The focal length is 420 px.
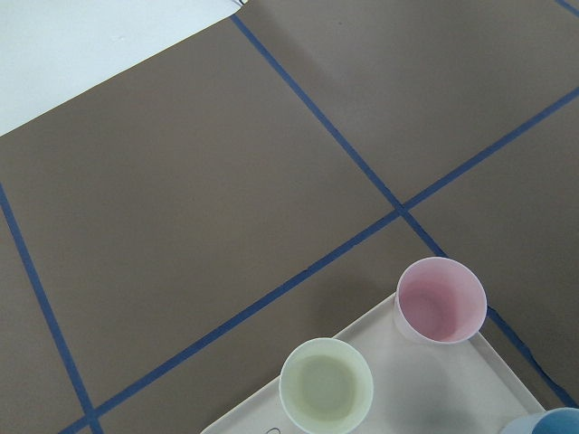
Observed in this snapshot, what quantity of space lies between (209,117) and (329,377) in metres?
0.357

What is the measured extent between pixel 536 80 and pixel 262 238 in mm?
415

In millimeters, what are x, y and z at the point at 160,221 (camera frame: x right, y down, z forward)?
(-156, 3, 506)

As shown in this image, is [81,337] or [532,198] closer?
[81,337]

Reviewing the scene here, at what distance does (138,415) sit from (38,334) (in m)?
0.149

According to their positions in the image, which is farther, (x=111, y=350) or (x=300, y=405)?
(x=111, y=350)

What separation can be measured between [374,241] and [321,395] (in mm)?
174

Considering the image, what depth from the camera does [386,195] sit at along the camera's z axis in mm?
500

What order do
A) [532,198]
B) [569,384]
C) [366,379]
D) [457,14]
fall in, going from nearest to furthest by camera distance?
[366,379] → [569,384] → [532,198] → [457,14]

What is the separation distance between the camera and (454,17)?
603 mm

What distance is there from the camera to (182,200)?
51.6 cm

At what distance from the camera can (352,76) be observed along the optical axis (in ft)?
1.883

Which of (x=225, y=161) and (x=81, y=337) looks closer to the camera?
(x=81, y=337)

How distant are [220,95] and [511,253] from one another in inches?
16.27

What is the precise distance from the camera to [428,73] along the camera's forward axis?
0.567 m

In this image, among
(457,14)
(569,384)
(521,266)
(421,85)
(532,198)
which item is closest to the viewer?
(569,384)

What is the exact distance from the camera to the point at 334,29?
0.609 metres

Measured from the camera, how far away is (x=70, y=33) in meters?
0.785

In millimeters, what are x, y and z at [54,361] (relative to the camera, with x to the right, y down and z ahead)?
(-252, 152, 449)

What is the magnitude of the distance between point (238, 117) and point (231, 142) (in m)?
0.040

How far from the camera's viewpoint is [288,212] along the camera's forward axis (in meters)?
0.500

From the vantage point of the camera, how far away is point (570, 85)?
54.5cm

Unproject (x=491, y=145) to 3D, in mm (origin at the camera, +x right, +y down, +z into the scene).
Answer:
(248, -92, 518)
